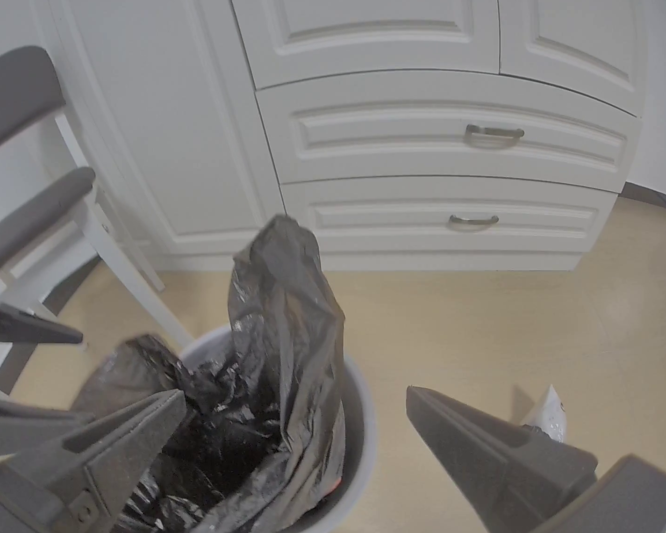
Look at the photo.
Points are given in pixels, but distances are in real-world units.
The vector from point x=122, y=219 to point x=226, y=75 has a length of 53.7 centimeters.
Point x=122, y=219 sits 54.2 centimeters from the camera.
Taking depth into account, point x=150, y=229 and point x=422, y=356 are 76.5 centimeters apart.
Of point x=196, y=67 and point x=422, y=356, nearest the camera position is point x=196, y=67.
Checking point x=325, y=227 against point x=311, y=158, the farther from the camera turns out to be point x=325, y=227.
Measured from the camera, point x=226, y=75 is 31.4 centimeters away.
